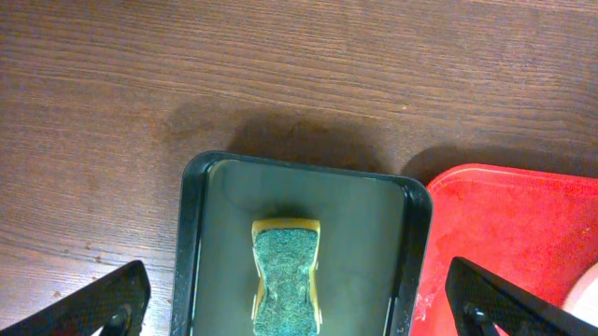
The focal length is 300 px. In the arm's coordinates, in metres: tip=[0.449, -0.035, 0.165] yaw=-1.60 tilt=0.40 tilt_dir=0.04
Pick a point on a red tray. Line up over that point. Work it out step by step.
Red tray: pixel (516, 219)
Going straight down, the gripper lands at: (304, 197)
Gap right in the image ≈ 0.186 m
Gap up in the image ≈ -0.018 m
Image right, in the arm's axes = (cos(yaw), sin(yaw)) = (cos(-1.60), sin(-1.60)) = (-0.029, -1.000)
Image up, in the arm's axes = (-sin(yaw), cos(yaw)) = (1.000, -0.029)
Move = gap right × image right + gap up × image up = 0.186 × (-0.029, -1.000) + (-0.018) × (1.000, -0.029) = (-0.023, -0.185) m
New position = tip + move = (0.449, -0.035) + (-0.023, -0.185) = (0.426, -0.220) m
Distance to move = √((-0.023)² + (-0.185)²) = 0.186 m
Lined up to begin with (within 0.02 m)? 0.186 ≥ 0.02, so no
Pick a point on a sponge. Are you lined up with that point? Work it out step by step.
Sponge: pixel (285, 314)
Going straight down, the gripper lands at: (304, 197)
Gap right in the image ≈ -0.014 m
Gap up in the image ≈ -0.092 m
Image right, in the arm's axes = (cos(yaw), sin(yaw)) = (cos(-1.60), sin(-1.60)) = (-0.029, -1.000)
Image up, in the arm's axes = (-sin(yaw), cos(yaw)) = (1.000, -0.029)
Move = gap right × image right + gap up × image up = -0.014 × (-0.029, -1.000) + (-0.092) × (1.000, -0.029) = (-0.092, 0.017) m
New position = tip + move = (0.449, -0.035) + (-0.092, 0.017) = (0.357, -0.018) m
Distance to move = √((-0.092)² + 0.017²) = 0.094 m
Lined up (within 0.02 m)? 0.094 ≥ 0.02, so no
